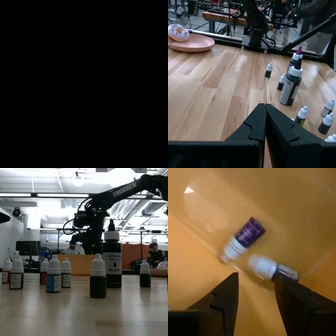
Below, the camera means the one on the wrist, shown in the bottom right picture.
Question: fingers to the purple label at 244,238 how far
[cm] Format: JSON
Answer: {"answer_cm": 4.2}

